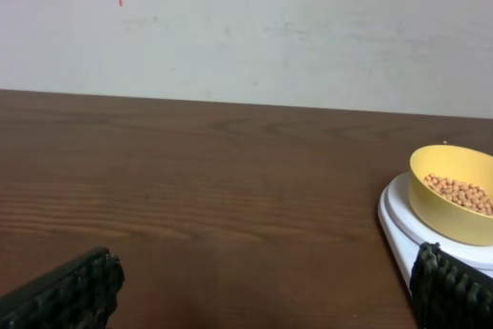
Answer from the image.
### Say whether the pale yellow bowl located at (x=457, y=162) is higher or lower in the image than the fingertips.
Higher.

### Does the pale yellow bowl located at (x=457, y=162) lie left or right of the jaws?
Right.

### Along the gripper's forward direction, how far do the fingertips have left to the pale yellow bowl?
9.5 inches.

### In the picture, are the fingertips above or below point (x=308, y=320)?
Above.

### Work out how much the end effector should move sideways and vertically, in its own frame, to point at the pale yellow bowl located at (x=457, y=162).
8.4 inches to the right; 3.4 inches down.

